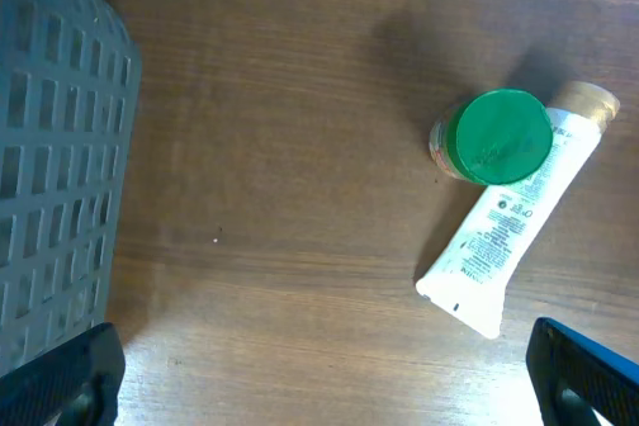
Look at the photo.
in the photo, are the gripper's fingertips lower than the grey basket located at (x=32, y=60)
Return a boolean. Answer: true
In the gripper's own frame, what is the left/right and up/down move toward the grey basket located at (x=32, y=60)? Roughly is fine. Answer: 15 cm to the left, 4 cm up
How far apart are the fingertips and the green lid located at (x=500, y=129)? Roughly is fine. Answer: 23 cm
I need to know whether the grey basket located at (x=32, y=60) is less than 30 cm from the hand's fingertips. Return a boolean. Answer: true
